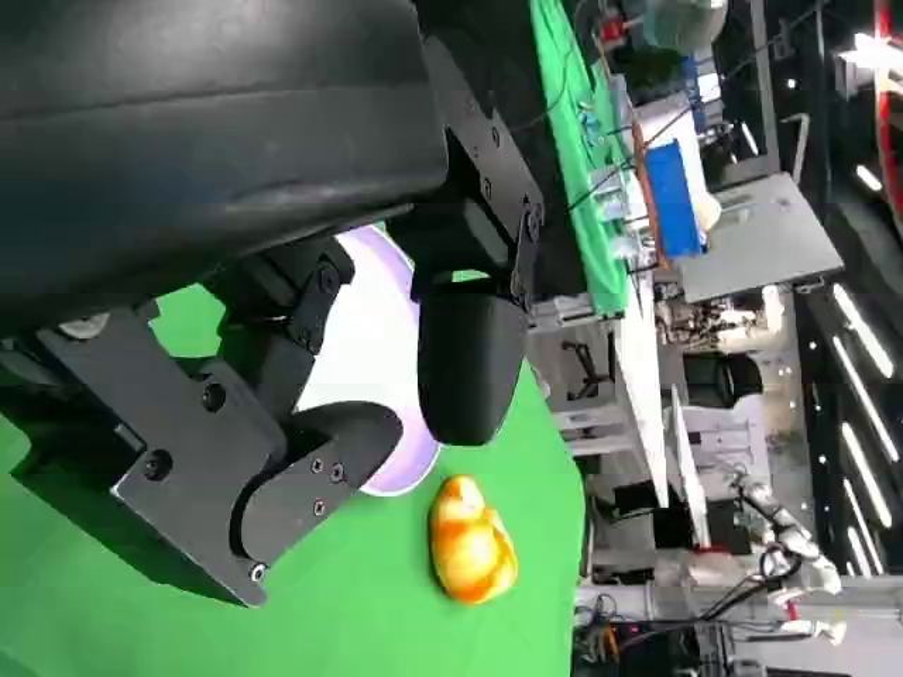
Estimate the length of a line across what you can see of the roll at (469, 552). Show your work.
Actual size ≈ 9.7 cm
Opposite edges: (438, 489), (493, 599)
Size in pixels = √((493 - 438)² + (599 - 489)²) = 123 px
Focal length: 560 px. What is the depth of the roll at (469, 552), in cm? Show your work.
Distance from the camera = focal length · actual size / size in pixels = 560 · 9.7 / 123 = 44.2 cm
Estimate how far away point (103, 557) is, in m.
0.218
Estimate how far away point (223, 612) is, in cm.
26.2
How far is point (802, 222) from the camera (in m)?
1.470
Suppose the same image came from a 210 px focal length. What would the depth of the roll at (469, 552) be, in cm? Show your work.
Distance from the camera = focal length · actual size / size in pixels = 210 · 9.7 / 123 = 16.6 cm
